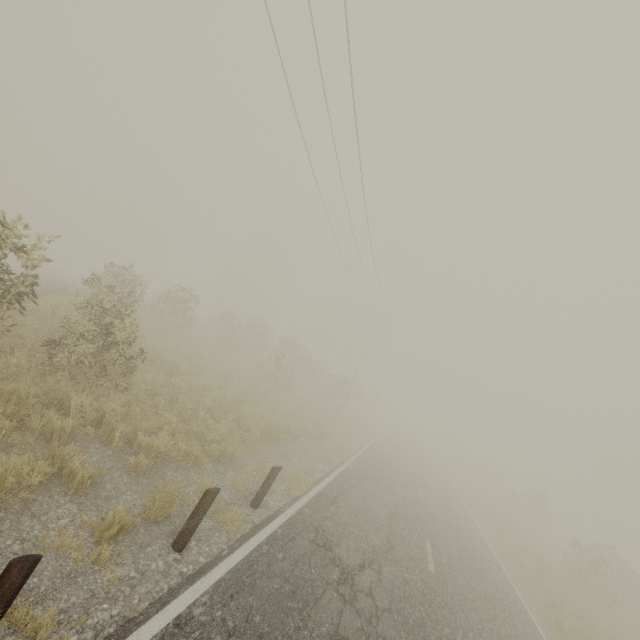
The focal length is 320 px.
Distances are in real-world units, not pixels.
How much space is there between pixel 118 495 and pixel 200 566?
175cm

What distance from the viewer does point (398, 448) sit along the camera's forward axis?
28.1 meters

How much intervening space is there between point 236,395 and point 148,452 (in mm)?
7434

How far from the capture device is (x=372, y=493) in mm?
12047

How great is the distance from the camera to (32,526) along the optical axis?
3.93m

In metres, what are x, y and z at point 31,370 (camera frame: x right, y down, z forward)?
(-6.38, 1.12, 7.07)

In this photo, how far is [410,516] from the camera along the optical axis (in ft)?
39.2

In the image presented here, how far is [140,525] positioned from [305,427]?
10705mm

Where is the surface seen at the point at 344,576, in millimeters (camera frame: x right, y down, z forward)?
(474, 4960, 6188)

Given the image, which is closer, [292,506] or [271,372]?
[292,506]

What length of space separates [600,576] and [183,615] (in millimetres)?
23184

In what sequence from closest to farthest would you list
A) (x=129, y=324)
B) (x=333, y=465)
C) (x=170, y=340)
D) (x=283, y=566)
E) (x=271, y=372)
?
(x=283, y=566), (x=129, y=324), (x=333, y=465), (x=170, y=340), (x=271, y=372)

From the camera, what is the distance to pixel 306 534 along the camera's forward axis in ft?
22.6

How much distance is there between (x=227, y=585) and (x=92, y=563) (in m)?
1.78

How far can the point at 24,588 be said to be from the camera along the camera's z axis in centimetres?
330

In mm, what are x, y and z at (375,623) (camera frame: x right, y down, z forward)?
(938, 5127, 5406)

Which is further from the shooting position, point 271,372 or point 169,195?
point 169,195

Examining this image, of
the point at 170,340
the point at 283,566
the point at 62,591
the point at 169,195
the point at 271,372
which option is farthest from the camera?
the point at 169,195

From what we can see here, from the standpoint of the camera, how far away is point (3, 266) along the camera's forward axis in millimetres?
6125
